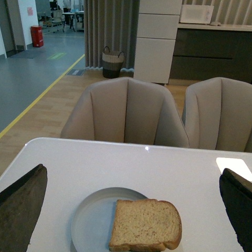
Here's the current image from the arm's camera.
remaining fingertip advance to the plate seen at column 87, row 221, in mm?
186 mm from the fingertips.
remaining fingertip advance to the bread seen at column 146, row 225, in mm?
162 mm from the fingertips.
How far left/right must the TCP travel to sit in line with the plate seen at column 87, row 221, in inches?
Just about 2.3 in left.
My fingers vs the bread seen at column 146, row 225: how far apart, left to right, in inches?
About 2.1 in right.
